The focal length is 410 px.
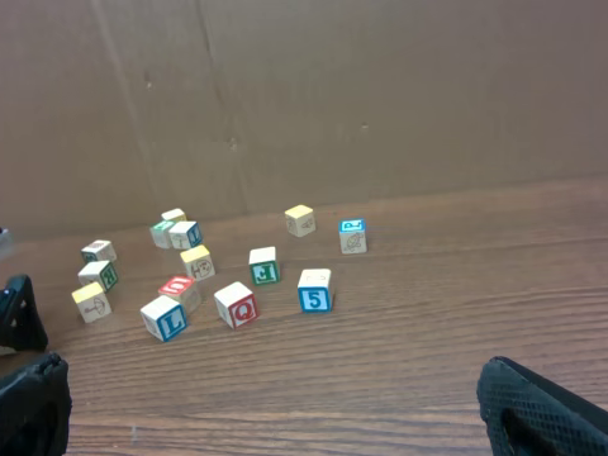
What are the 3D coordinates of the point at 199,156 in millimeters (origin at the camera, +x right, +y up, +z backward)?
(-159, 109, -616)

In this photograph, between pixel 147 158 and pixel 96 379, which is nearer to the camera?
pixel 96 379

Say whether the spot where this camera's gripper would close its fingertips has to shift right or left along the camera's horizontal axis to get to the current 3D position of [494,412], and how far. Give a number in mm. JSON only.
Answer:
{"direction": "right", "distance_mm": 46}

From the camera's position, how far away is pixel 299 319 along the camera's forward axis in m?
0.40

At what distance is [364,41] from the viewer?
0.53 metres

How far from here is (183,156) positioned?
61.9 centimetres

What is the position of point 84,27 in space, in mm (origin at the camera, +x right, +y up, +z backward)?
(-301, 275, -543)

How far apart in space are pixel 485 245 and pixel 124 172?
1.736ft

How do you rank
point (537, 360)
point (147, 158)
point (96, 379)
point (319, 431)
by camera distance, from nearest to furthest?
point (319, 431) < point (537, 360) < point (96, 379) < point (147, 158)

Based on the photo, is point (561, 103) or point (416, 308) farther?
point (561, 103)

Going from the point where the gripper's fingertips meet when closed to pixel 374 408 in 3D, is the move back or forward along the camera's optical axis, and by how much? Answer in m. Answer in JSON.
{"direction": "forward", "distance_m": 0.203}

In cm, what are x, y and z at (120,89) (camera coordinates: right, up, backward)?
(-26.5, 20.1, -57.9)

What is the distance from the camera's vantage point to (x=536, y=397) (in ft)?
0.25

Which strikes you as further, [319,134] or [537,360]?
[319,134]

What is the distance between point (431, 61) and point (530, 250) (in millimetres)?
264

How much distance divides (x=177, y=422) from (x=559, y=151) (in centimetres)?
57.2

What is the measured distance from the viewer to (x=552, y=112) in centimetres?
54.8

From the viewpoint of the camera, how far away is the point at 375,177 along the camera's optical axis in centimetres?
60.8

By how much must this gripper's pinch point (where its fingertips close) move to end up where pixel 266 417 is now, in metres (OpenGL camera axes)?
(-0.023, -0.106, -0.209)

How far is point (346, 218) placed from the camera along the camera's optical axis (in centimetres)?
58.2

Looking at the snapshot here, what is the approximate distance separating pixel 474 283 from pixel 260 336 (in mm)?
214

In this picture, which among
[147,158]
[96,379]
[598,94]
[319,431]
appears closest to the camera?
[319,431]

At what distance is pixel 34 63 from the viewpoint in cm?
57.4

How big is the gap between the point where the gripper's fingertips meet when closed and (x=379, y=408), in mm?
231

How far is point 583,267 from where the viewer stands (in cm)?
40.4

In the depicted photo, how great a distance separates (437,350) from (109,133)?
547 millimetres

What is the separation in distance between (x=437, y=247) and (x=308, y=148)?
0.767 feet
